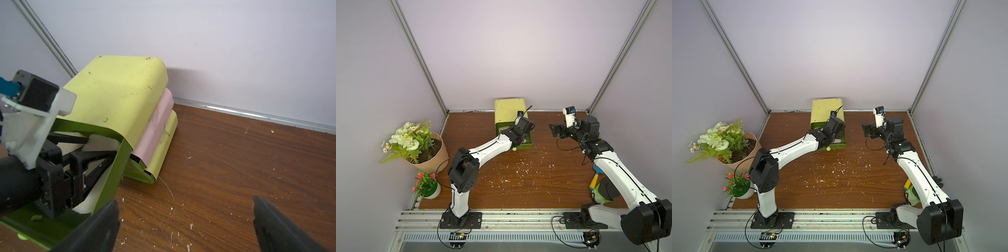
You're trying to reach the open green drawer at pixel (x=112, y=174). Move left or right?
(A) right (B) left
B

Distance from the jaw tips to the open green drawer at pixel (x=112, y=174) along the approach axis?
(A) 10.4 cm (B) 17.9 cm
A

